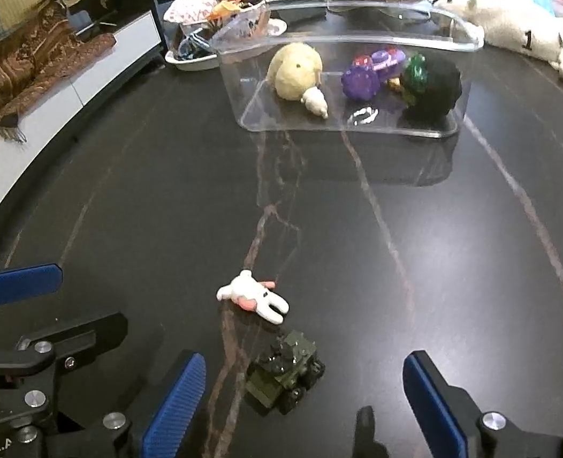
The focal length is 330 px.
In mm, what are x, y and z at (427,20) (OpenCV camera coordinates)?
(159, -245, 293)

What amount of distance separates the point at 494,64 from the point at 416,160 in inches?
12.66

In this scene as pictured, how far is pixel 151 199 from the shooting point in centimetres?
28.0

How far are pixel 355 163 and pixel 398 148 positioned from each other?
4.5cm

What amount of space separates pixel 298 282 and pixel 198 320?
0.07 m

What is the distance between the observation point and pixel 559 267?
0.17 meters

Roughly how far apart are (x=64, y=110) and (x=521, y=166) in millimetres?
1482

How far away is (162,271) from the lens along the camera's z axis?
0.23 m

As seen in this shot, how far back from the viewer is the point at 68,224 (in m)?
0.29

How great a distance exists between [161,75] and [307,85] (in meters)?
0.35

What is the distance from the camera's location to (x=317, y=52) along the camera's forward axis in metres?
0.23

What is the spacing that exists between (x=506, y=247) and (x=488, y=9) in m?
0.49

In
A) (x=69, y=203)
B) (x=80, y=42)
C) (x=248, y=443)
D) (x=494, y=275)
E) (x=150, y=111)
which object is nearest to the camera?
(x=248, y=443)

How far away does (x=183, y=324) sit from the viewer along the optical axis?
195 millimetres

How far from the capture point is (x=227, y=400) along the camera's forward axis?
160mm

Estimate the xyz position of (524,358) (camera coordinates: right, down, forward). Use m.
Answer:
(0.140, 0.071, 0.140)

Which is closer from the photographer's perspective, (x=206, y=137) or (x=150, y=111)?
(x=206, y=137)

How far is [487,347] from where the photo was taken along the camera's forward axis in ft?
0.49

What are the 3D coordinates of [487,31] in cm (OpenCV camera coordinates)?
(35.0, -36.3, 41.9)

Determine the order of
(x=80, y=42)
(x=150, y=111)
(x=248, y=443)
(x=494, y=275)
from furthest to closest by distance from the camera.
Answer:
(x=80, y=42) > (x=150, y=111) > (x=494, y=275) > (x=248, y=443)

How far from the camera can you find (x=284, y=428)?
0.15 meters

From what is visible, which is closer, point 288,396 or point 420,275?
point 288,396

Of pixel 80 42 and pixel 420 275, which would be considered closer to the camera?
pixel 420 275
